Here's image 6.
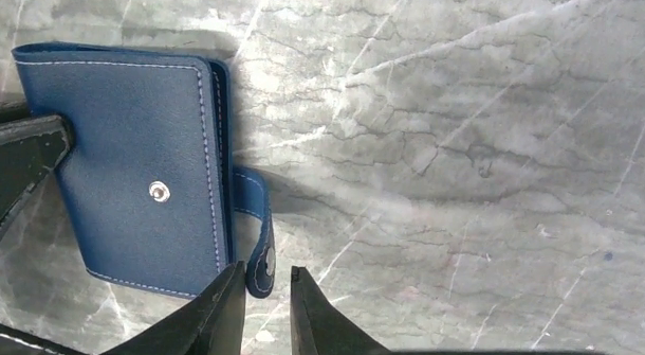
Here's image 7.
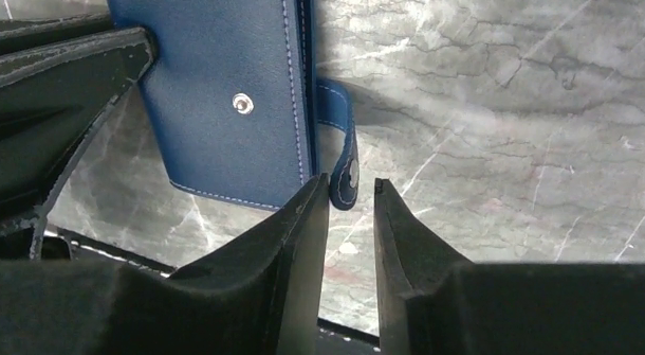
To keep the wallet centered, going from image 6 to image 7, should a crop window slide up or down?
up
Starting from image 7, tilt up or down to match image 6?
up
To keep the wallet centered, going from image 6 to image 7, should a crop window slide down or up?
up
